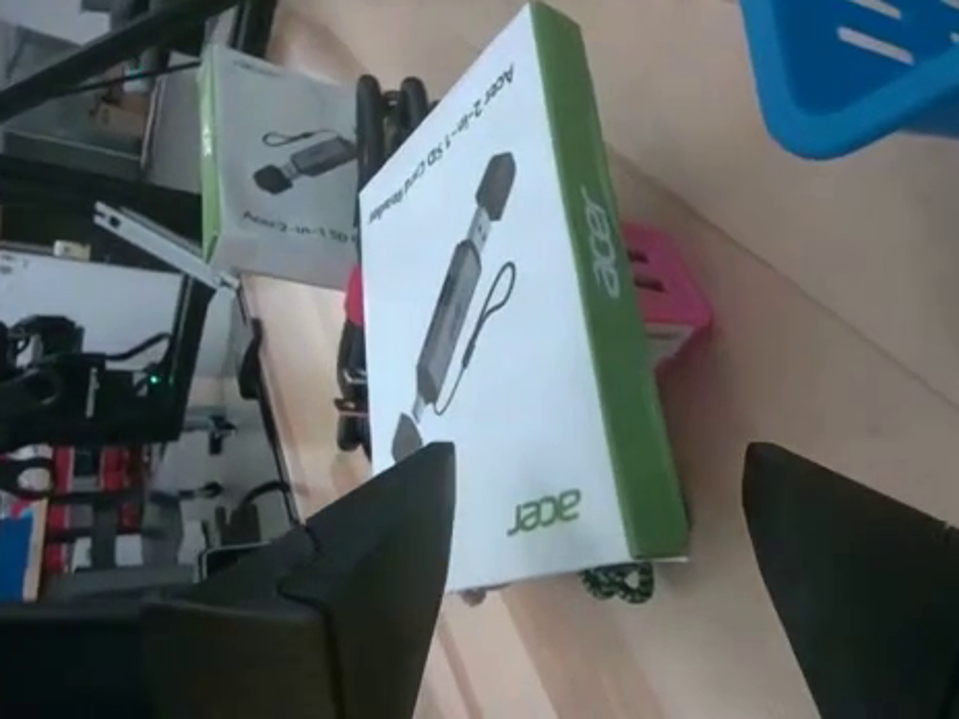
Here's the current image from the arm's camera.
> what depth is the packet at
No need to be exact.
Roughly 139 mm.
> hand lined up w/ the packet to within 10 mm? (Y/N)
N
